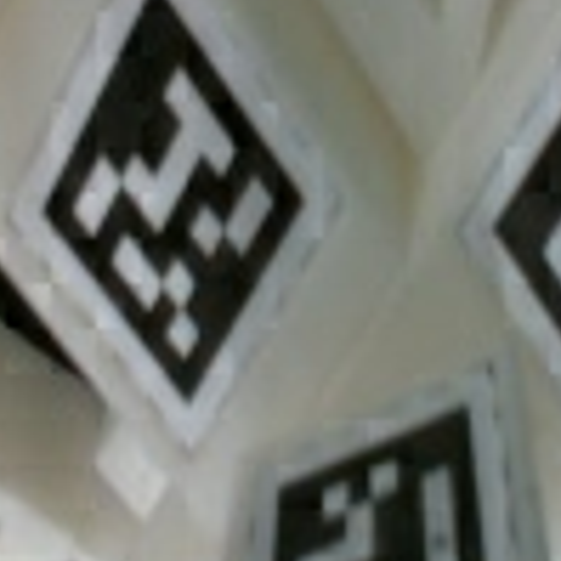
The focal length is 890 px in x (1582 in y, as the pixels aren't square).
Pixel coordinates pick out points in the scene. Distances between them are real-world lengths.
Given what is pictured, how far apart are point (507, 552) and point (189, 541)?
0.051m

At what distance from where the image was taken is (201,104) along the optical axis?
0.301 feet

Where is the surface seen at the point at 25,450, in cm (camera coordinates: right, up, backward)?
(-5.5, -2.1, -20.0)

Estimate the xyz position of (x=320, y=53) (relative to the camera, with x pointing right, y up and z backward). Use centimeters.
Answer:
(0.4, 1.4, -9.4)

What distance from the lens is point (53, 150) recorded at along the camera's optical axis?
9.5 centimetres

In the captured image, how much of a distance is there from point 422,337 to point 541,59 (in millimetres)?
21

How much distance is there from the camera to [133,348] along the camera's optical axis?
100 millimetres

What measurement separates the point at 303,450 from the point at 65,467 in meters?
0.119

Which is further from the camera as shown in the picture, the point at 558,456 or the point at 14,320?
the point at 14,320

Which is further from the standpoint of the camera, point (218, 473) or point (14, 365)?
point (14, 365)

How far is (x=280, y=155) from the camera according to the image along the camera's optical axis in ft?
0.303

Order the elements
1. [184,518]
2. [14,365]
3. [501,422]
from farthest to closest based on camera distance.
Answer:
1. [14,365]
2. [184,518]
3. [501,422]

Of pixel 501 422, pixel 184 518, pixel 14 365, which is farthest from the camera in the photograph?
pixel 14 365

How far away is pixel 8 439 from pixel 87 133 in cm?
11.6

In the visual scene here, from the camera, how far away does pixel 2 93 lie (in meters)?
0.093

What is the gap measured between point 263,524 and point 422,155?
0.029 m

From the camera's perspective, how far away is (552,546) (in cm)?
10.1

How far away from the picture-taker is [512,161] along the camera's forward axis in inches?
3.51

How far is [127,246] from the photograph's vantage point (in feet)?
0.318

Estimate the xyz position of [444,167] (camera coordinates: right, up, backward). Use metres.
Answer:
(0.017, 0.007, -0.094)

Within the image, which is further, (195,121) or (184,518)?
(184,518)

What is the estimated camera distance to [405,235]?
95 mm
